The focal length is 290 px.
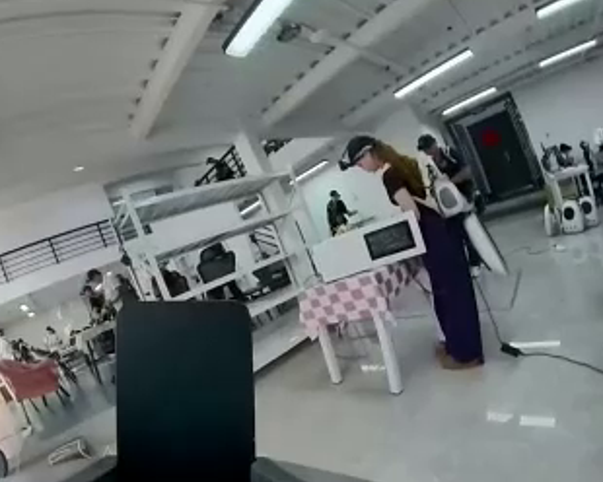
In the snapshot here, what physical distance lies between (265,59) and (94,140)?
6.147 ft

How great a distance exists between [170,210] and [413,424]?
2.569 metres

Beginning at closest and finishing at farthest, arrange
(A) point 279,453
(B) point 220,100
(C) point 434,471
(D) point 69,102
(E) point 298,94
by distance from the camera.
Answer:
1. (C) point 434,471
2. (A) point 279,453
3. (D) point 69,102
4. (B) point 220,100
5. (E) point 298,94

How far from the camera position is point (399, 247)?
175.6 centimetres

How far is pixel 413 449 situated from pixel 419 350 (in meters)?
1.057

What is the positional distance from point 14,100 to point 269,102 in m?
2.925

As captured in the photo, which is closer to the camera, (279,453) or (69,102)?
(279,453)

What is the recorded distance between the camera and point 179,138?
314.4 cm

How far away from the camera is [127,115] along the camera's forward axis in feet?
8.488

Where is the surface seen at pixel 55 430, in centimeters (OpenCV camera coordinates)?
(-205.5, 159.1, 156.6)

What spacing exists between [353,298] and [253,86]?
2729mm

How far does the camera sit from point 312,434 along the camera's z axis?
4.946 ft

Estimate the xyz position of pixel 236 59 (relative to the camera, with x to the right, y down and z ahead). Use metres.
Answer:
(-0.497, -1.757, 2.736)

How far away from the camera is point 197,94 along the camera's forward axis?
292.8 cm

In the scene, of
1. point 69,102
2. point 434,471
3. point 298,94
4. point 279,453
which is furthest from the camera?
point 298,94

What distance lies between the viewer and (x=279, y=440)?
1.509 m

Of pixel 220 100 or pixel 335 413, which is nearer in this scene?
pixel 335 413

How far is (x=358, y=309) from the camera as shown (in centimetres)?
174.6

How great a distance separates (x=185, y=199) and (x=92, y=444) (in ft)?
7.759

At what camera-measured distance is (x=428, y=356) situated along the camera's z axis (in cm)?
208.7

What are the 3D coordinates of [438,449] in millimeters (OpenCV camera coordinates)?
(706, 884, 1177)

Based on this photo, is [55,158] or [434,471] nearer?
[434,471]

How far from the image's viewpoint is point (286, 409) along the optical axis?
1.847 meters
